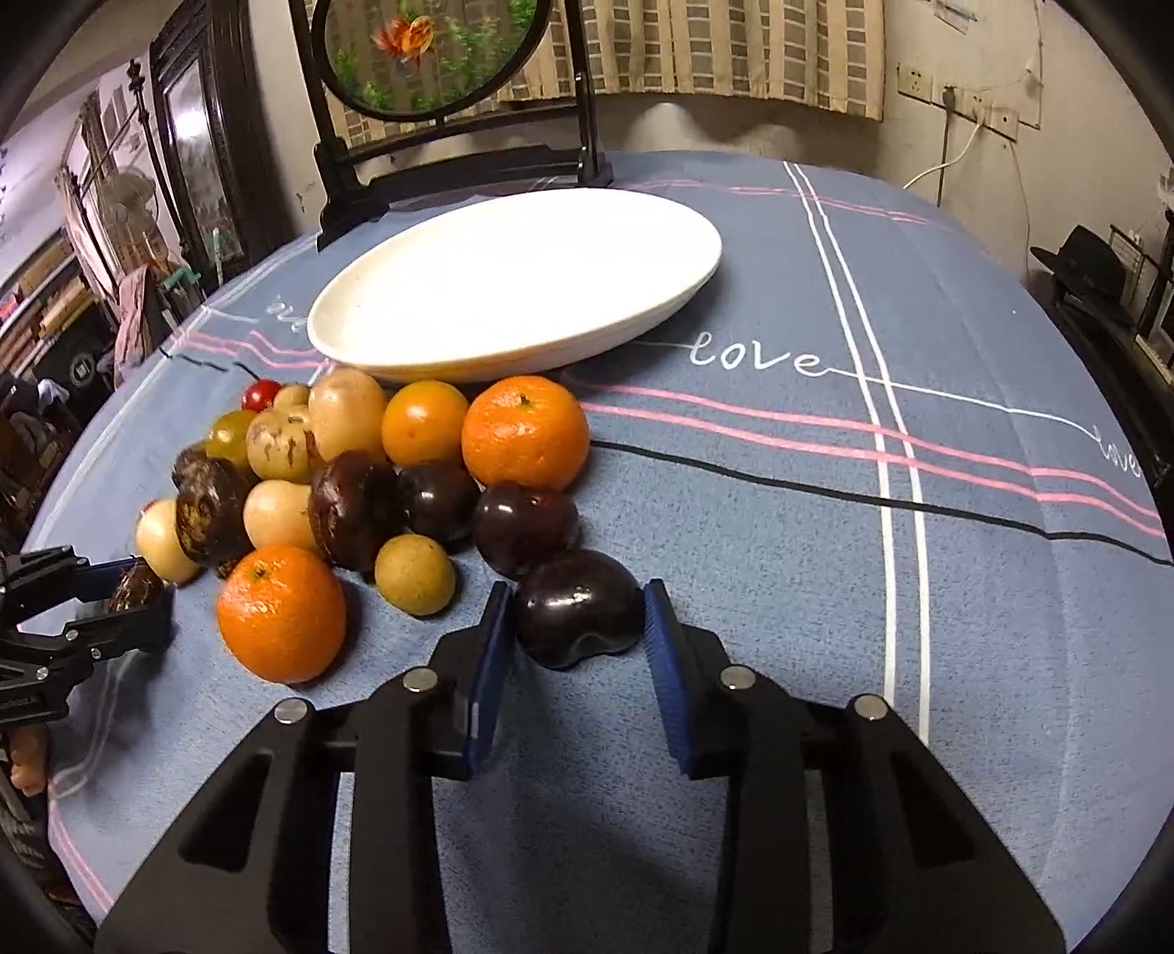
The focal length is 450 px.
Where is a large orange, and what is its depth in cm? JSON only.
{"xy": [279, 607], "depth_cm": 10.5}
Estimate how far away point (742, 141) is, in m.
0.770
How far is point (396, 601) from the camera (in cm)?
12.7
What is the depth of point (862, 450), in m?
0.148
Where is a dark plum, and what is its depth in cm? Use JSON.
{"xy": [438, 494], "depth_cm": 14.1}
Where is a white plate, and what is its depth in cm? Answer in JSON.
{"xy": [527, 282], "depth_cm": 26.4}
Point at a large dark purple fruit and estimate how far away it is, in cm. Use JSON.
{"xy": [580, 607], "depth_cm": 10.8}
